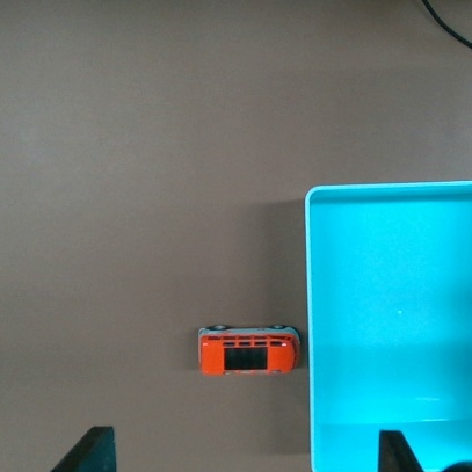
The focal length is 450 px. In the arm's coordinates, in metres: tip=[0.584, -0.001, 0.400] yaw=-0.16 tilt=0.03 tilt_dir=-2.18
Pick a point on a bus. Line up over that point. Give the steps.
Bus: at (247, 350)
Where the gripper would land: (271, 278)
Error right in the picture ≈ -0.028 m
Error up in the picture ≈ -0.076 m
Picture right, in the arm's axes = (cos(yaw), sin(yaw)) = (cos(-0.16), sin(-0.16)) = (0.987, -0.159)
Picture up, in the arm's axes = (-sin(yaw), cos(yaw)) = (0.159, 0.987)
Move = error right * picture right + error up * picture up = -0.028 * (0.987, -0.159) + (-0.076) * (0.159, 0.987) = (-0.040, -0.071) m
New position = tip + move = (0.584, -0.001) + (-0.040, -0.071) = (0.544, -0.072) m
Length of the move = sqrt((-0.040)^2 + (-0.071)^2) = 0.081 m
Already lined up (within 0.02 m)? 0.081 >= 0.02, so no
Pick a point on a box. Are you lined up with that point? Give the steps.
Box: at (416, 309)
Where the gripper would land: (271, 278)
Error right in the picture ≈ 0.183 m
Error up in the picture ≈ -0.042 m
Picture right, in the arm's axes = (cos(yaw), sin(yaw)) = (cos(-0.16), sin(-0.16)) = (0.987, -0.159)
Picture up, in the arm's axes = (-sin(yaw), cos(yaw)) = (0.159, 0.987)
Move = error right * picture right + error up * picture up = 0.183 * (0.987, -0.159) + (-0.042) * (0.159, 0.987) = (0.174, -0.071) m
New position = tip + move = (0.584, -0.001) + (0.174, -0.071) = (0.758, -0.072) m
Length of the move = sqrt(0.174^2 + (-0.071)^2) = 0.188 m
Lined up (within 0.02 m)? 0.188 >= 0.02, so no
